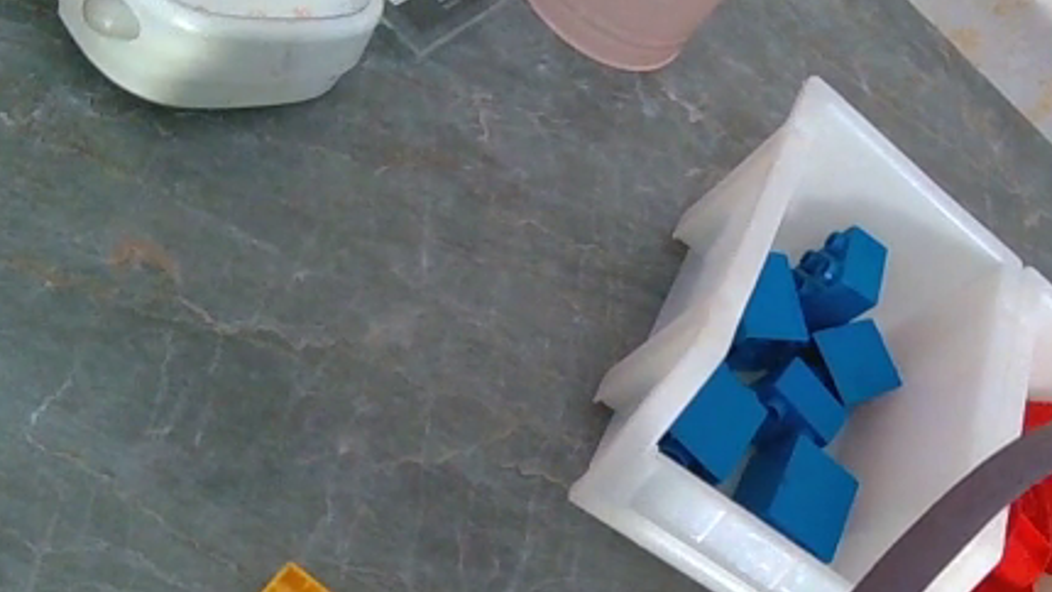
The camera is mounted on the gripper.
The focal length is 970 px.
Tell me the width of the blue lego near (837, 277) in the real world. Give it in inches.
1.5
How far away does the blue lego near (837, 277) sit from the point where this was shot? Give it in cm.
37.8
